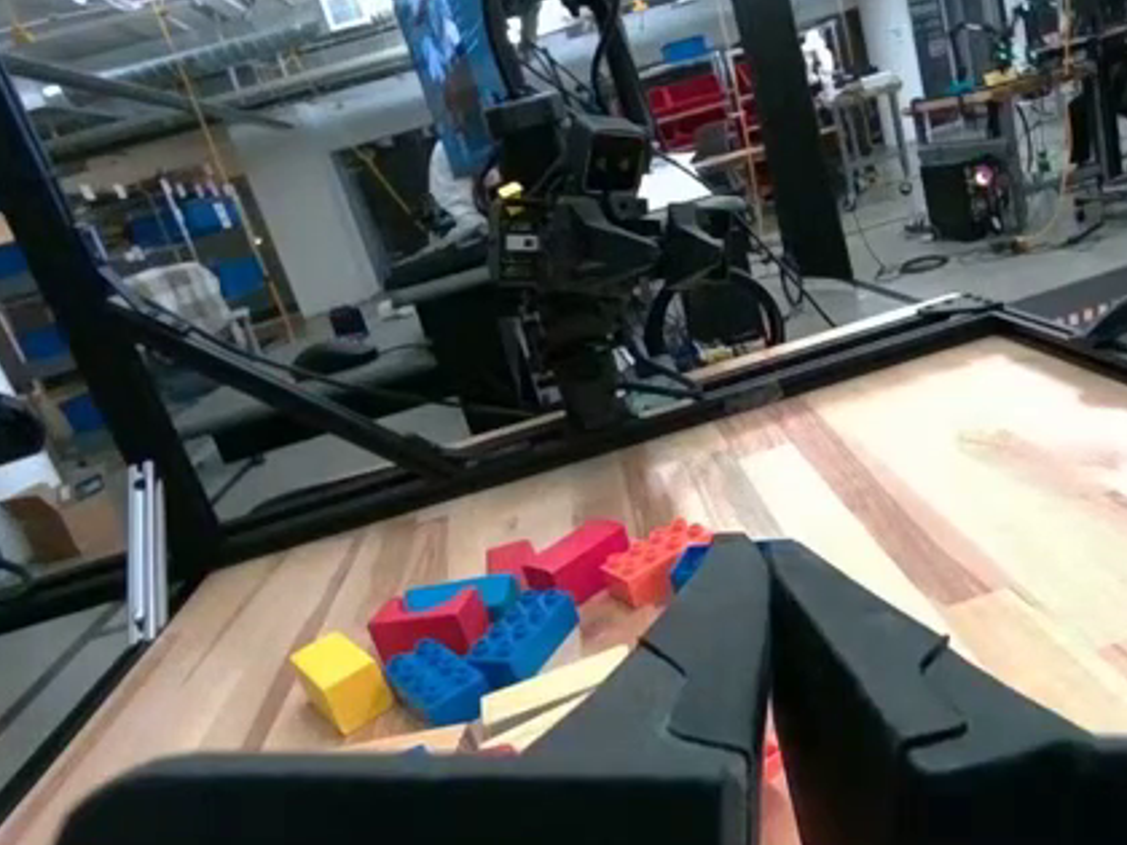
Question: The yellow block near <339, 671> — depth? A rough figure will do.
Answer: 0.45 meters, roughly.

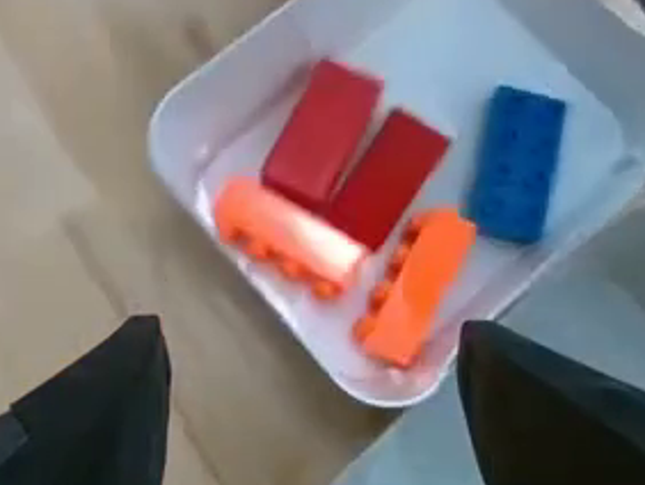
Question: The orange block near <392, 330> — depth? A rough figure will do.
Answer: 0.30 meters, roughly.

